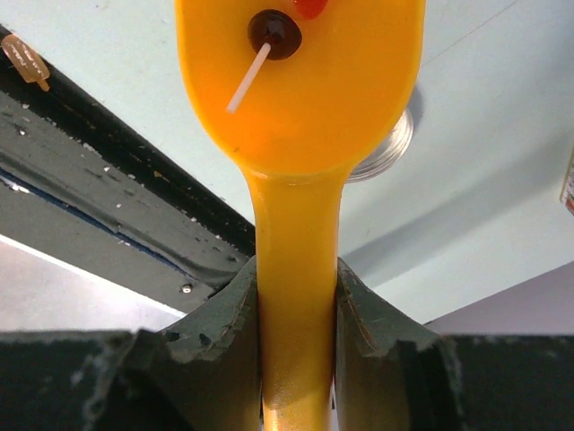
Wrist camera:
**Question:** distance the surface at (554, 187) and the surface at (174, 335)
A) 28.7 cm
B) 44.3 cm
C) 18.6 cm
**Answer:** B

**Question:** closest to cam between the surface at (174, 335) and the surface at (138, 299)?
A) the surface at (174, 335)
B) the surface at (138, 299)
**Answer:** A

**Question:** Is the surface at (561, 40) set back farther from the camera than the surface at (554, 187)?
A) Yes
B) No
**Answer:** B

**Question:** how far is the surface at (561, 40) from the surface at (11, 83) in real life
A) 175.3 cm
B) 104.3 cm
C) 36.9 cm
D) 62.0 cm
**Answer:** C

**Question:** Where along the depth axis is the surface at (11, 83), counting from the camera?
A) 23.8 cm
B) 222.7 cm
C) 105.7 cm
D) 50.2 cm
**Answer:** A

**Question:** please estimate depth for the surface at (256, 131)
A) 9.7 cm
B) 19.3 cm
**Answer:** A

